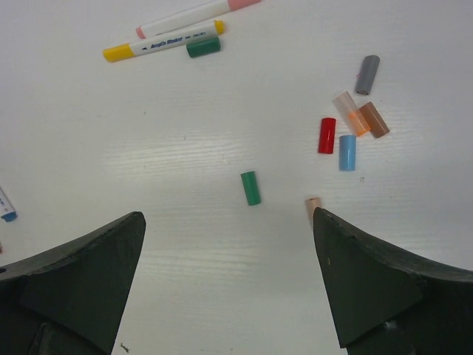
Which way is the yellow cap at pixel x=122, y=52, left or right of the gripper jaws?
Left
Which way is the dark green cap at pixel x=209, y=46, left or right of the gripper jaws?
Left
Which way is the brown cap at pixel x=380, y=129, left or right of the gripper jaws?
Right
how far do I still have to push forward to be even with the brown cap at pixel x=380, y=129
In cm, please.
Approx. 10.4 cm
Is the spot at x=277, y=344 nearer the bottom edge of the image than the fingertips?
Yes
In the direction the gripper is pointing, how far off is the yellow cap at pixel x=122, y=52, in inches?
Approx. 7.7 in
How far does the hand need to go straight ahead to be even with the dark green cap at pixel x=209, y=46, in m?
Approx. 0.184 m
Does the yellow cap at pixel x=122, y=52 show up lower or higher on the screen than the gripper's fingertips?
Higher
